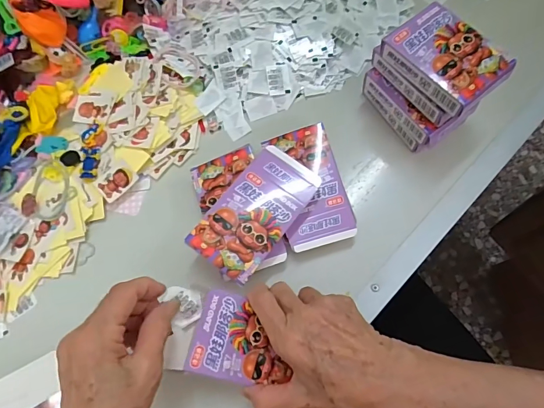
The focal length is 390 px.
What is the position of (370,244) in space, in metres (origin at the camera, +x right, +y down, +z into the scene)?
(0.096, 0.040, 0.375)

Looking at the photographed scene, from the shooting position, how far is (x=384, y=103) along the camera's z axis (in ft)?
1.288

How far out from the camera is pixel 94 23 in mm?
478

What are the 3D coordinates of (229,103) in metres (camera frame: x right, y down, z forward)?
(-0.045, -0.109, 0.438)

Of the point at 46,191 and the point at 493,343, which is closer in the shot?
the point at 46,191

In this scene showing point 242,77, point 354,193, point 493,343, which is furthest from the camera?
point 493,343

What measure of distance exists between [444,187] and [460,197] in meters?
0.020

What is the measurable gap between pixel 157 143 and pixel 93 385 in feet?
0.823

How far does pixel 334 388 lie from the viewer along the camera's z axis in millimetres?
261

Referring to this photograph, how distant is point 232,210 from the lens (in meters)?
0.354

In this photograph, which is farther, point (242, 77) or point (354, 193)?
point (242, 77)

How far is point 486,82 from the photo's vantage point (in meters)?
0.314

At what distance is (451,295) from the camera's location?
3.083ft

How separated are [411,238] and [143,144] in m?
0.289

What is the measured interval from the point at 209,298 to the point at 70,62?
0.334 m

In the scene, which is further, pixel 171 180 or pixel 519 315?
pixel 519 315

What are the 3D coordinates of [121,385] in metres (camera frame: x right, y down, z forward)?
(-0.095, 0.116, 0.253)

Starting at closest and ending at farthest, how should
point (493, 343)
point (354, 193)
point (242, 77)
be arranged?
point (354, 193) → point (242, 77) → point (493, 343)

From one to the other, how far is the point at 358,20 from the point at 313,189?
0.229 metres

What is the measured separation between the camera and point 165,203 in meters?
0.419

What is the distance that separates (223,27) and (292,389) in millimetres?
379

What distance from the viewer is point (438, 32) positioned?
0.336 metres

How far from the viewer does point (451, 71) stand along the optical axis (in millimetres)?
322
